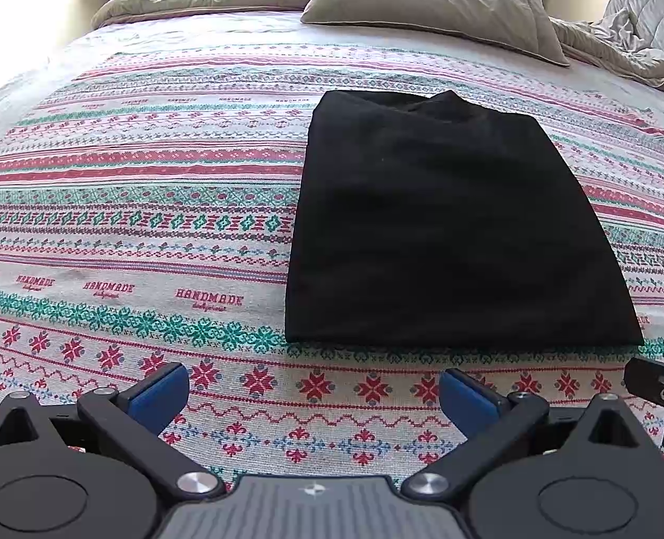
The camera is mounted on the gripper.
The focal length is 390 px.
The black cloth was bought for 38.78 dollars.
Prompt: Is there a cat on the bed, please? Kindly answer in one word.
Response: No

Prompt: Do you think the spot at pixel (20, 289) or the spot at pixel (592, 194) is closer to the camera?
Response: the spot at pixel (20, 289)

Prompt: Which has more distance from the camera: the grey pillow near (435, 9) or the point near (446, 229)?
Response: the grey pillow

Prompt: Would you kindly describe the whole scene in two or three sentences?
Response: A piece of black fabric lies on a bed covered with a patterned bedspread in red, green, blue and off-white. Greyish pillows and some rumpled grey bedding are at the far end. Dark gripper parts with blue pads are visible along the bottom of the view.

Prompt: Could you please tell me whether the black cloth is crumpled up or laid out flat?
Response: The black cloth is laid out flat.

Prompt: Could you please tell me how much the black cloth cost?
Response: 38.78 dollars

